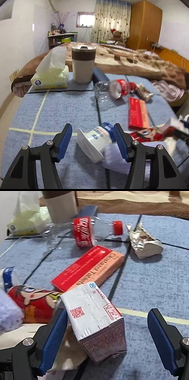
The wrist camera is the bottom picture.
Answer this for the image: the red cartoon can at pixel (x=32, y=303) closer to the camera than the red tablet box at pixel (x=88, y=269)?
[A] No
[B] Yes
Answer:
[B] Yes
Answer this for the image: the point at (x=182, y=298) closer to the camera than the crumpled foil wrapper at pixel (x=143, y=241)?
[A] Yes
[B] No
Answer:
[A] Yes
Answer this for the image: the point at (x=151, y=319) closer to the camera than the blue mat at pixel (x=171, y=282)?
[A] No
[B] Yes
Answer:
[B] Yes
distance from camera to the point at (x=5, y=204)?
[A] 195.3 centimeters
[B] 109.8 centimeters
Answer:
[B] 109.8 centimeters
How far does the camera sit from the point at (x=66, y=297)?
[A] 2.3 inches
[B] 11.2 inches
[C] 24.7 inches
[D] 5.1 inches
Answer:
[D] 5.1 inches
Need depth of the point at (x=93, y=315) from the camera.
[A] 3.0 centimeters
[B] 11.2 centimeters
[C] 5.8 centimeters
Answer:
[B] 11.2 centimeters
